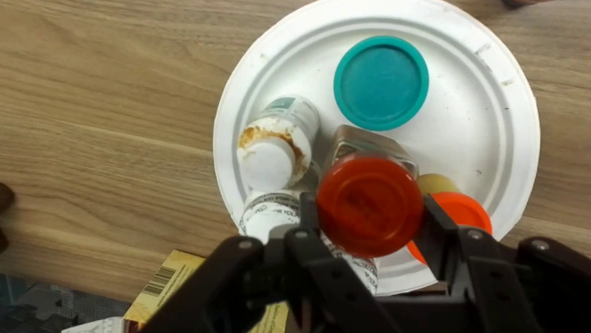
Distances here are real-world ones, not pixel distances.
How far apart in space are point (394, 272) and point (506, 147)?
0.396 feet

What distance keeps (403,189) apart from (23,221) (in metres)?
0.35

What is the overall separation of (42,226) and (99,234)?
0.179ft

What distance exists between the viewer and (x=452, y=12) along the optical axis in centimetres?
21.3

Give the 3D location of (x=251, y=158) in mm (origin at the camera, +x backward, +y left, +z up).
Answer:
(-179, 22, 4)

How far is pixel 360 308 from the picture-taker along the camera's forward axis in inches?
3.28

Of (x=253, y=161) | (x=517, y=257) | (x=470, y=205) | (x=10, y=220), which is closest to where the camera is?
(x=517, y=257)

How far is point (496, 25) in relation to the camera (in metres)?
0.23

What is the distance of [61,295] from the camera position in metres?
0.57

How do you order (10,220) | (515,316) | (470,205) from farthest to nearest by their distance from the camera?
(10,220)
(470,205)
(515,316)

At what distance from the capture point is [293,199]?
8.05 inches

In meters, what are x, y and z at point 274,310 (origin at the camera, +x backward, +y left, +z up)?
(-0.282, 0.016, -0.110)

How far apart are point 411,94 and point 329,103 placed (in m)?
0.07

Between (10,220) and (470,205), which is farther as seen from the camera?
(10,220)

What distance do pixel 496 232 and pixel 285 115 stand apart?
0.17m

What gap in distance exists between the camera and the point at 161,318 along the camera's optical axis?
8.8cm

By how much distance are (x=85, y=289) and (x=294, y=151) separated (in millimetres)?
287

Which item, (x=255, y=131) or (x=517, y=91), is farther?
(x=517, y=91)

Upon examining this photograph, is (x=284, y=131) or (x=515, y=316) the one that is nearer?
(x=515, y=316)

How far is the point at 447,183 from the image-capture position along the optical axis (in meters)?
0.25

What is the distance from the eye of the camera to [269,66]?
241 mm

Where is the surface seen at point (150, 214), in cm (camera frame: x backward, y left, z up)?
(-31.5, 12.4, -4.1)

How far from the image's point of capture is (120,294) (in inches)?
13.84
